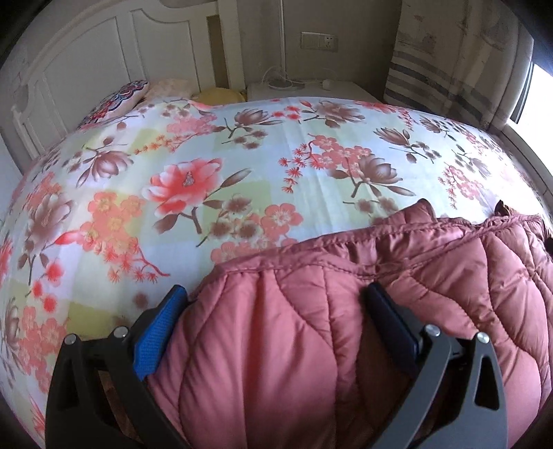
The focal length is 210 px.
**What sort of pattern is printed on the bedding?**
It has a floral print with coral and brownish flowers and leaves on a pale background.

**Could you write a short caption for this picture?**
A gripper's black fingers reach toward a shiny garment lying on a bed.

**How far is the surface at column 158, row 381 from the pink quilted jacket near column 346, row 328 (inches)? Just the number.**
3.8

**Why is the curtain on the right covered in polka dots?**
It isn't; the curtain on the right has stripes across it rather than polka dots.

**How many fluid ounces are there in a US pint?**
There are 16 US fluid ounces in a US pint.

